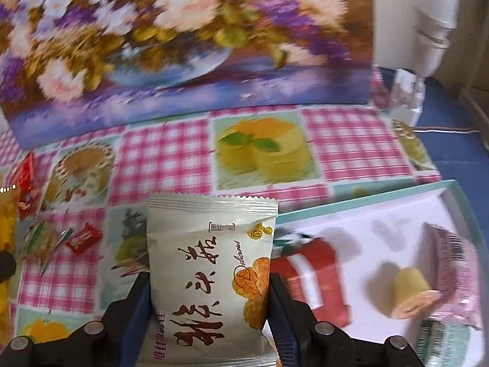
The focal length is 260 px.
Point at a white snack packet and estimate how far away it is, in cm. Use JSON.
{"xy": [209, 246], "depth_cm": 10.9}
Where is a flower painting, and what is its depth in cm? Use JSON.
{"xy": [102, 17], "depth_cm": 24.3}
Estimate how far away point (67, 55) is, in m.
0.276
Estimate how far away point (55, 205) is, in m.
0.308
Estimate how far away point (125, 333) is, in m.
0.073
